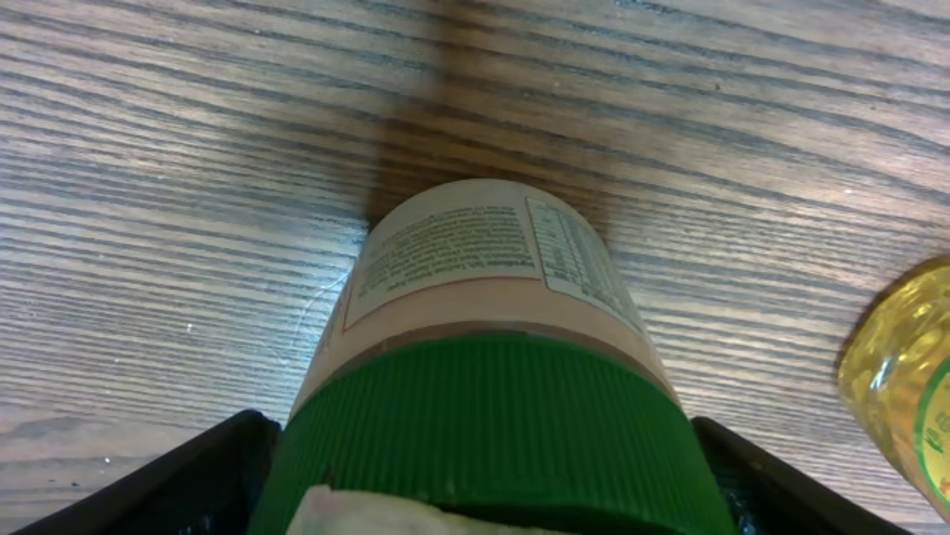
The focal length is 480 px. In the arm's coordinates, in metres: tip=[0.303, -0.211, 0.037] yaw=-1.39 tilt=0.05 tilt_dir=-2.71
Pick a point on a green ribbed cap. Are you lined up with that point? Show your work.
Green ribbed cap: at (490, 424)
Going straight down, the gripper lands at: (471, 310)
Gap right in the picture ~ 0.002 m
Gap up in the picture ~ 0.030 m, ignoring height (the point only appears below the landing spot because of the viewpoint)
Picture right, in the arm's axes = (cos(yaw), sin(yaw)) = (cos(-1.39), sin(-1.39)) = (0.180, -0.984)
Picture up, in the arm's axes = (-sin(yaw), cos(yaw)) = (0.984, 0.180)
Move = gap right * picture right + gap up * picture up = 0.002 * (0.180, -0.984) + 0.030 * (0.984, 0.180) = (0.030, 0.003) m
Goal = tip + move = (0.303, -0.211) + (0.030, 0.003) = (0.333, -0.208) m
Length of the move = sqrt(0.030**2 + 0.003**2) = 0.030 m
Lined up (within 0.02 m)? 0.030 >= 0.02, so no
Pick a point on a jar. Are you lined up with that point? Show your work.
Jar: at (490, 283)
Going straight down, the gripper lands at: (471, 310)
Gap right in the picture ~ 0.003 m
Gap up in the picture ~ 0.035 m
Picture right, in the arm's axes = (cos(yaw), sin(yaw)) = (cos(-1.39), sin(-1.39)) = (0.180, -0.984)
Picture up, in the arm's axes = (-sin(yaw), cos(yaw)) = (0.984, 0.180)
Move = gap right * picture right + gap up * picture up = 0.003 * (0.180, -0.984) + 0.035 * (0.984, 0.180) = (0.035, 0.003) m
Goal = tip + move = (0.303, -0.211) + (0.035, 0.003) = (0.338, -0.208) m
Length of the move = sqrt(0.035**2 + 0.003**2) = 0.035 m
Lined up (within 0.02 m)? 0.035 >= 0.02, so no
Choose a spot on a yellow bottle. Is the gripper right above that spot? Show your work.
Yellow bottle: at (898, 388)
Going straight down, the gripper lands at: (471, 310)
Gap right in the picture ~ 0.112 m
Gap up in the picture ~ -0.011 m
Picture right, in the arm's axes = (cos(yaw), sin(yaw)) = (cos(-1.39), sin(-1.39)) = (0.180, -0.984)
Picture up, in the arm's axes = (-sin(yaw), cos(yaw)) = (0.984, 0.180)
Move = gap right * picture right + gap up * picture up = 0.112 * (0.180, -0.984) + (-0.011) * (0.984, 0.180) = (0.009, -0.112) m
Goal = tip + move = (0.303, -0.211) + (0.009, -0.112) = (0.312, -0.323) m
Length of the move = sqrt(0.009**2 + (-0.112)**2) = 0.112 m
Lined up (within 0.02 m)? 0.112 >= 0.02, so no
